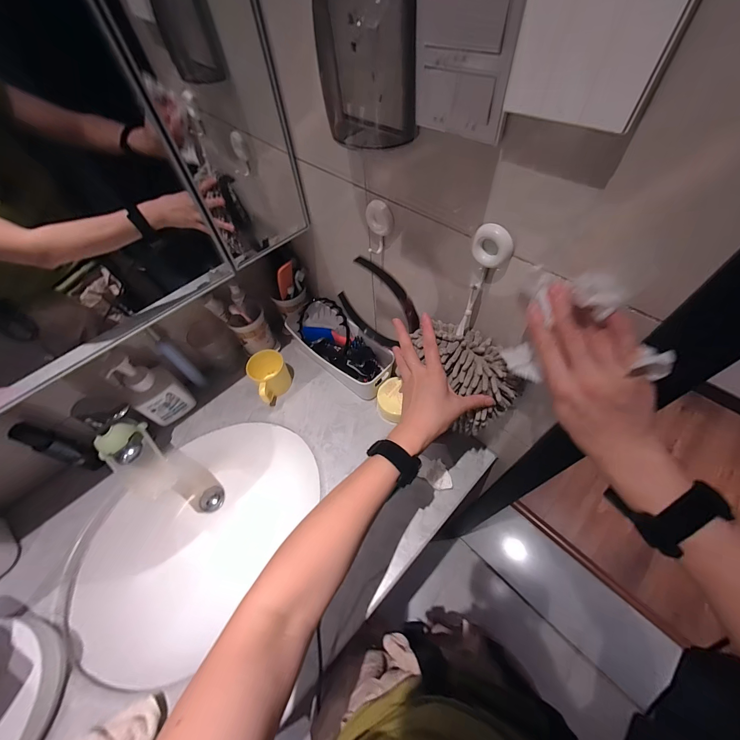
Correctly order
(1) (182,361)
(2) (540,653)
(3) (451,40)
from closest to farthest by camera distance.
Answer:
(3) (451,40) → (1) (182,361) → (2) (540,653)

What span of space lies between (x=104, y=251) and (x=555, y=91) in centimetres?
83.9

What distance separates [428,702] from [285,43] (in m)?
0.722

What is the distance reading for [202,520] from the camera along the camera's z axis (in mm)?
705

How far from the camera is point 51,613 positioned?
51.1cm

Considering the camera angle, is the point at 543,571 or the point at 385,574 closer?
the point at 385,574

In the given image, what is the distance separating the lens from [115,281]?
2.729 feet

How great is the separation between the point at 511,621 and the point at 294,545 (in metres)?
1.197

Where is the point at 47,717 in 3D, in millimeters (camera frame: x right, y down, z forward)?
(-431, 464, 421)

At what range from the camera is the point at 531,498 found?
128.2cm

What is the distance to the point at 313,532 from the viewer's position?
305 millimetres

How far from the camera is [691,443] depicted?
1.337 metres

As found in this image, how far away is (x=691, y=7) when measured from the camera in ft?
0.507

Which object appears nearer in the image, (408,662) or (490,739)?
(490,739)

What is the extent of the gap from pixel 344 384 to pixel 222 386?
0.917 feet

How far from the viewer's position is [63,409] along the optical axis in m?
0.548

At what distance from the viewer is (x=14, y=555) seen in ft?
1.791

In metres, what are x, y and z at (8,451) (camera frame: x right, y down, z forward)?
(-0.619, 0.139, 0.540)

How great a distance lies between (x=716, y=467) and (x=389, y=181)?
5.666ft

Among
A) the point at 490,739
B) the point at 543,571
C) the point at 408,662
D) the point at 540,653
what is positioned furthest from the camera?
the point at 543,571

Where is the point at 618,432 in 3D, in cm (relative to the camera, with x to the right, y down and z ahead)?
(22.1, 5.6, 28.0)

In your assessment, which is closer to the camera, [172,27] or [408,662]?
[408,662]

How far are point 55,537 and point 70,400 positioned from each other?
0.854 ft
